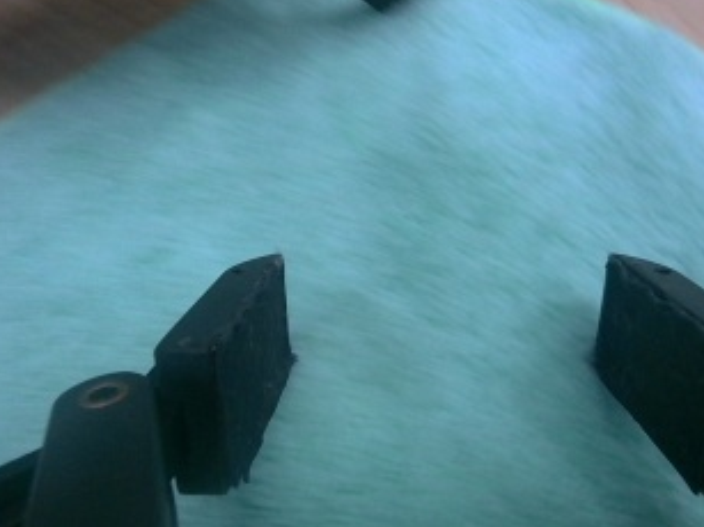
how far away is the spot at x=666, y=184 from the camera in this shot
Measure in cm. Just the number.
=> 10.7
Which one is closer up, the spot at x=618, y=221 or the spot at x=248, y=218?
=> spot at x=618, y=221
Between the spot at x=381, y=404 and the spot at x=409, y=17, how much farther out is the latter? Measure in cm. Just the number.
=> 5.8
From this vantage point, how far off is the spot at x=450, y=12? Measure in cm. Just the number.
=> 16.2
If you measured straight from the spot at x=514, y=35 to the spot at x=450, y=12 with a ruler, what would you get? Measure in cm. Just the number.
=> 2.4
How far apart, point to point, are the spot at x=618, y=221 and the spot at x=248, y=218? Measure in cm. Just the number.
=> 9.0
